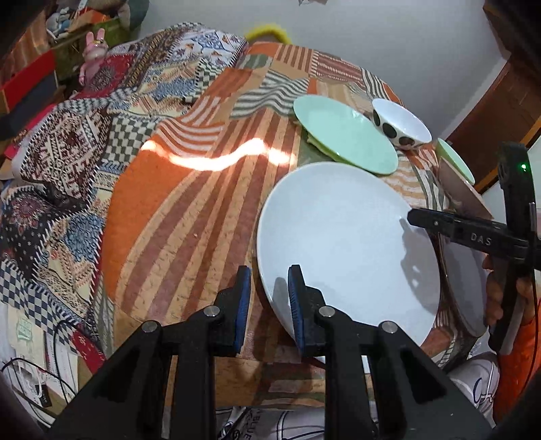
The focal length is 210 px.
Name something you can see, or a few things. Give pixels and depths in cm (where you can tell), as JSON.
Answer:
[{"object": "patterned quilt", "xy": [85, 142]}, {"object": "round table", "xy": [189, 217], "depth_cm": 16.9}, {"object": "large white plate", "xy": [348, 244], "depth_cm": 16.1}, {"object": "mint green plate", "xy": [345, 134], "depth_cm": 28.6}, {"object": "pink toy", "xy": [93, 54]}]

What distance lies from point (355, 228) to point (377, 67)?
5.658 feet

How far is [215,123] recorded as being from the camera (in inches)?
11.34

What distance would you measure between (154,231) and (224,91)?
1.135 feet

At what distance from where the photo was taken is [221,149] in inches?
9.58

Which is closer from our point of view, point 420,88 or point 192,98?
point 192,98

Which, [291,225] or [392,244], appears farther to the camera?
[392,244]

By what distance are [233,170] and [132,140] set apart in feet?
0.895

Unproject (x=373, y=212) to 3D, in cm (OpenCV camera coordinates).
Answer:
(9.9, -0.6, 18.4)

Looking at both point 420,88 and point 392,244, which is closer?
point 392,244

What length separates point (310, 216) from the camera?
0.159 meters

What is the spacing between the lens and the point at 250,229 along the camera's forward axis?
0.147m

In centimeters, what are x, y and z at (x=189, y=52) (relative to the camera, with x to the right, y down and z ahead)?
(-21.8, -44.6, 39.2)

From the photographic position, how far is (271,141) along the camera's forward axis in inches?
8.74

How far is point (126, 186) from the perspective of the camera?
0.155m

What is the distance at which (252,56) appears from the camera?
1.568 ft

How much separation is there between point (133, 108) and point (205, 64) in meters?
0.213

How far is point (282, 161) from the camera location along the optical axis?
20.8cm
